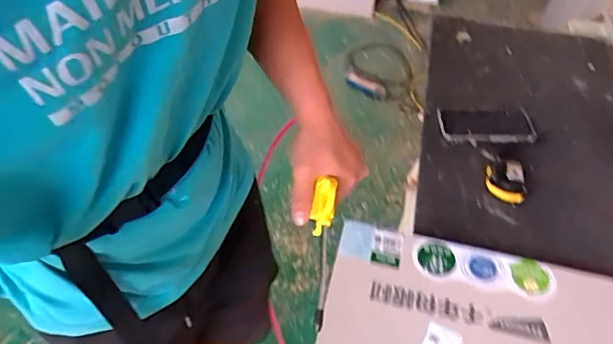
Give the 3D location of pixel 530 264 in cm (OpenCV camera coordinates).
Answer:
(29.6, 12.2, 61.4)

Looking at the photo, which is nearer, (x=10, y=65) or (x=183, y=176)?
(x=10, y=65)

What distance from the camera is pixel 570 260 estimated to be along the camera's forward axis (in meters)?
0.626

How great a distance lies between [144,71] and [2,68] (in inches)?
3.83

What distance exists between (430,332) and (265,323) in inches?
17.83

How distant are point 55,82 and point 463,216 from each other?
57.3cm

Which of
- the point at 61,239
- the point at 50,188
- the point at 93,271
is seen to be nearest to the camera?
the point at 50,188

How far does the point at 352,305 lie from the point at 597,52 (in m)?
0.744

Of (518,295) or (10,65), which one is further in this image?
(518,295)

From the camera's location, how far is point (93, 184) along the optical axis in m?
0.358

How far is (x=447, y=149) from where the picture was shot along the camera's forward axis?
0.774 metres

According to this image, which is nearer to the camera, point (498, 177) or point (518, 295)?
point (518, 295)

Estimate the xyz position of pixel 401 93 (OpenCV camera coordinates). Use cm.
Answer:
(40.7, -33.7, 200.4)

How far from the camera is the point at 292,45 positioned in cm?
51.6

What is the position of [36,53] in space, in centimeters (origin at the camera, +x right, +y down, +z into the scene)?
(-14.1, -6.2, 24.3)

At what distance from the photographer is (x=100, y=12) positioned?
254 millimetres

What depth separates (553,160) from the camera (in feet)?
2.482

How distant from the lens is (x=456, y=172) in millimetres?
738

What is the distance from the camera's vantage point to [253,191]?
69.8 centimetres

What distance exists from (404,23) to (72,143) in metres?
2.228

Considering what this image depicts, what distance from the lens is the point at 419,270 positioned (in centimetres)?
60.4

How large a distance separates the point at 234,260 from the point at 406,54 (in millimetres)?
1719

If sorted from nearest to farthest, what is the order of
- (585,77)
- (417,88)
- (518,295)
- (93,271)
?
1. (93,271)
2. (518,295)
3. (585,77)
4. (417,88)
